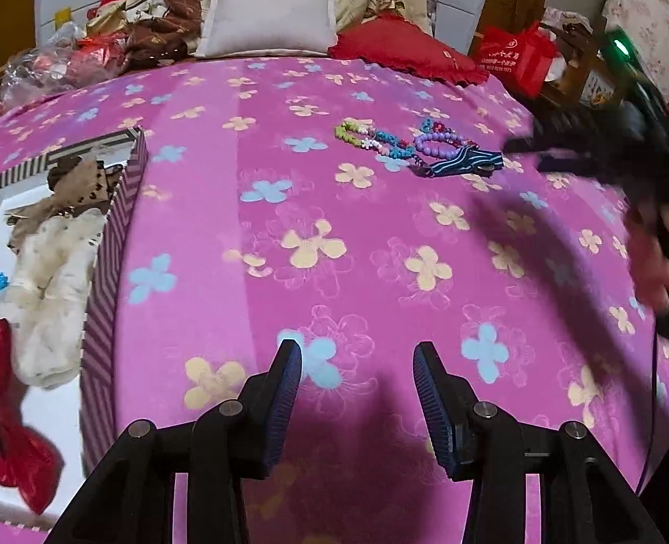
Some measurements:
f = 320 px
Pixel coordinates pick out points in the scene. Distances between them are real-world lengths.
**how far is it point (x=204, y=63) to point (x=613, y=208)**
0.846 m.

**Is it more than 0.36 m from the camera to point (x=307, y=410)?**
No.

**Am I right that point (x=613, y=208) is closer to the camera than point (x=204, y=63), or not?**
Yes.

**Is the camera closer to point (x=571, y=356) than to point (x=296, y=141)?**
Yes.

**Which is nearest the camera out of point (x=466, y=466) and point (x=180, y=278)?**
Point (x=466, y=466).

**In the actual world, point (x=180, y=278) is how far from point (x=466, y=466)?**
0.192 m.

